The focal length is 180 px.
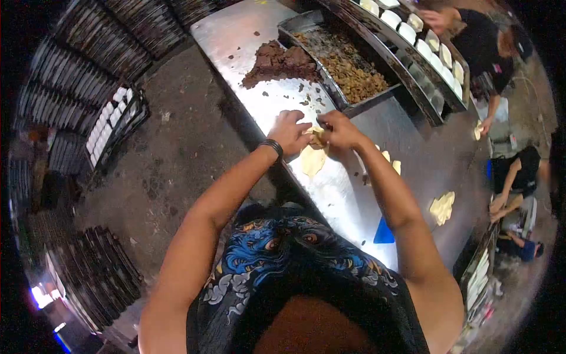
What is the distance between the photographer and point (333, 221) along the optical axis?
1.608 ft

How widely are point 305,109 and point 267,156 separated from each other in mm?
213

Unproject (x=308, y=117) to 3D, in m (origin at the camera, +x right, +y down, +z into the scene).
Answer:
(0.061, -0.153, 0.483)

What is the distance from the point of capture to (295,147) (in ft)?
1.413

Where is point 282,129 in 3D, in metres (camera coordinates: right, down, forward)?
(-0.010, -0.105, 0.420)

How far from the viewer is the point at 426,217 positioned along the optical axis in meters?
0.511

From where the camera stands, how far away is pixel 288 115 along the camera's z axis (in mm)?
441

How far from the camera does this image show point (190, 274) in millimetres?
182

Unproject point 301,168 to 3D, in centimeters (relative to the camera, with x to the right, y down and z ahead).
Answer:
(4.1, -1.4, 48.3)

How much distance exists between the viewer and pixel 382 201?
1.098ft

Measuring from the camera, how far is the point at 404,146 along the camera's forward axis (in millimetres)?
521

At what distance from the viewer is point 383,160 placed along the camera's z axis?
13.68 inches

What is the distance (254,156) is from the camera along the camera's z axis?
34.5 cm
